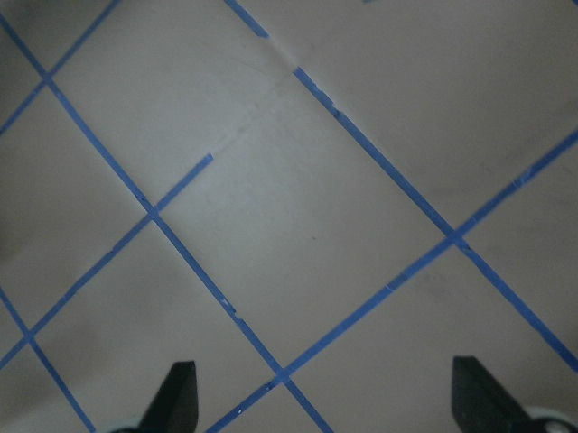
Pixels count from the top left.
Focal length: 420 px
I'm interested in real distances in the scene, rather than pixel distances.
Q: Now find how far the spot at pixel (x=428, y=198) is from the spot at pixel (x=288, y=344).
A: 21.9 centimeters.
Q: Pick the nearer of the spot at pixel (x=140, y=225) and the spot at pixel (x=428, y=198).
A: The spot at pixel (x=428, y=198).
Q: Could you estimate how far the spot at pixel (x=426, y=140) is from the camera?
A: 43.4 centimeters.
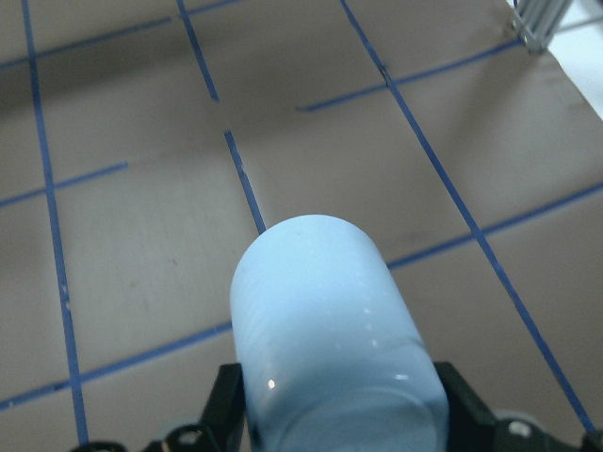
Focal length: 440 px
Q: Now find how far the spot at pixel (x=206, y=110) is from the spot at pixel (x=372, y=363).
A: 54.9 centimeters.
Q: Pick the nearer of the spot at pixel (x=372, y=363) and the spot at pixel (x=122, y=97).
A: The spot at pixel (x=372, y=363).
Q: Could you estimate how far the spot at pixel (x=206, y=110) is from the camera?
A: 61.0 centimeters.
